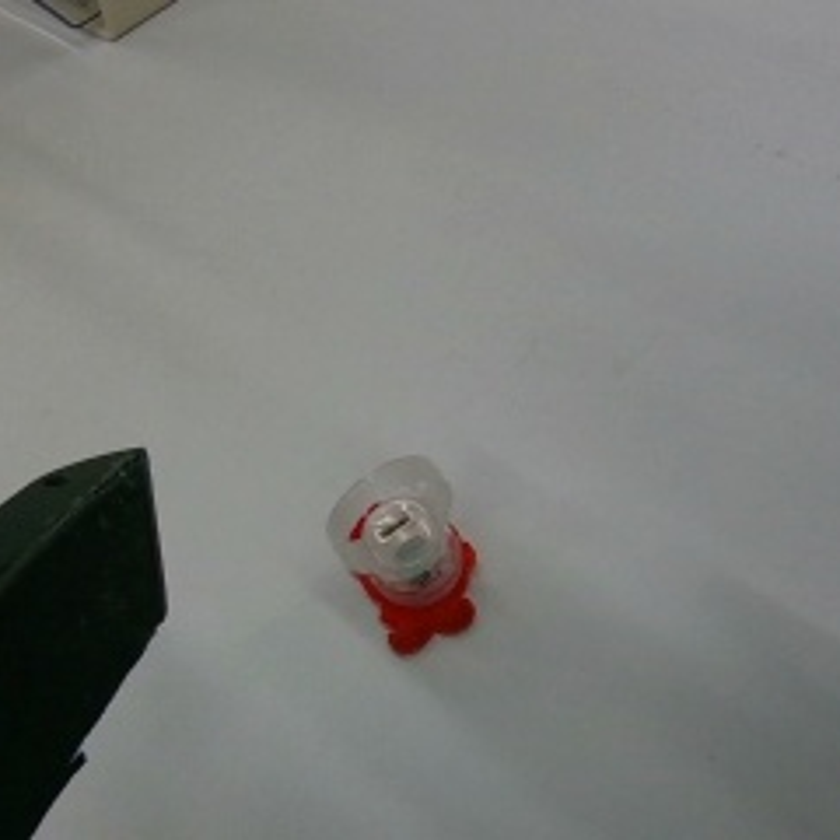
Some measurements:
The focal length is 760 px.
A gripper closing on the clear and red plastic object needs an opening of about 18mm.
